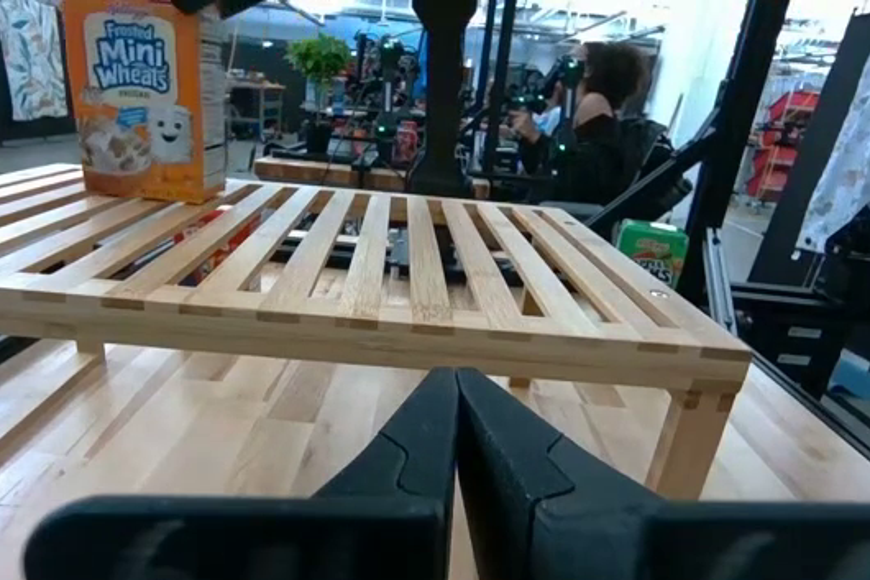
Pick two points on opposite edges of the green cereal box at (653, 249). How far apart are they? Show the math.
Real span ≈ 8.2 cm
Edges: (617, 238), (683, 259)
Apparent span = √((683 − 617)² + (259 − 238)²) = 69 px
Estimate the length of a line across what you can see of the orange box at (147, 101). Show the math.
Real span ≈ 8.0 cm
Edges: (74, 102), (221, 100)
Apparent span = √((221 − 74)² + (102 − 100)²) = 147 px
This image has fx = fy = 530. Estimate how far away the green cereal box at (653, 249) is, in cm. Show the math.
Distance from the camera = focal length × real span / apparent span = 530 × 8.2 / 69 = 63.0 cm
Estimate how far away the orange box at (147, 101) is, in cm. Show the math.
Distance from the camera = focal length × real span / apparent span = 530 × 8.0 / 147 = 28.8 cm
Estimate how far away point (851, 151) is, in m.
1.952
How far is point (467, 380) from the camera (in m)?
0.098
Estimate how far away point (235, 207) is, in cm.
30.9
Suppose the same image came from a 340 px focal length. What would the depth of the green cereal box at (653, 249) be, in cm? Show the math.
Distance from the camera = focal length × real span / apparent span = 340 × 8.2 / 69 = 40.4 cm
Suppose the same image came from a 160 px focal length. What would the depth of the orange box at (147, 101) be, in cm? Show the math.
Distance from the camera = focal length × real span / apparent span = 160 × 8.0 / 147 = 8.7 cm
